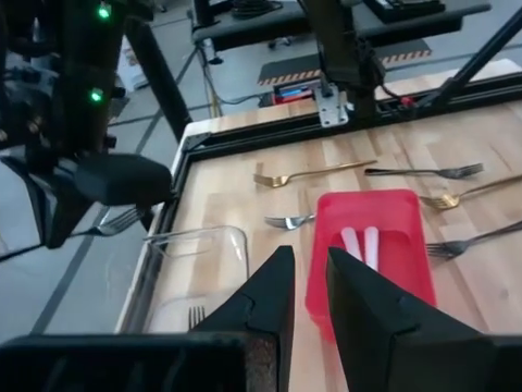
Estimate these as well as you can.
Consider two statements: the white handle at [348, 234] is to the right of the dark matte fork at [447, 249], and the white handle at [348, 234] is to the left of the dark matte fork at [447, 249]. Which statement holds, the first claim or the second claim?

the second claim

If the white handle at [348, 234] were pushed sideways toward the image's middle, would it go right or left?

left

